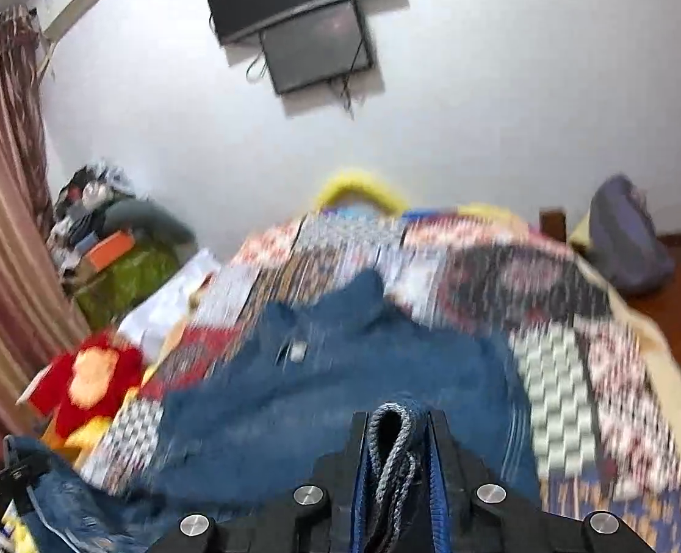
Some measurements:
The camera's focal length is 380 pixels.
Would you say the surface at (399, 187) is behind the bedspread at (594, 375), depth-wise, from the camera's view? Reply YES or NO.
YES
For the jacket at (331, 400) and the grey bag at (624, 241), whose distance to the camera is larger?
the grey bag
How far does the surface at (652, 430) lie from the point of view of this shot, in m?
around 0.218 metres
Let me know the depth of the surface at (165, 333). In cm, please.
around 90.6 centimetres
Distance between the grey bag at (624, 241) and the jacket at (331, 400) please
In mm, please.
around 1334 millimetres
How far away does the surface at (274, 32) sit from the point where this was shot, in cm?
around 124.9 centimetres
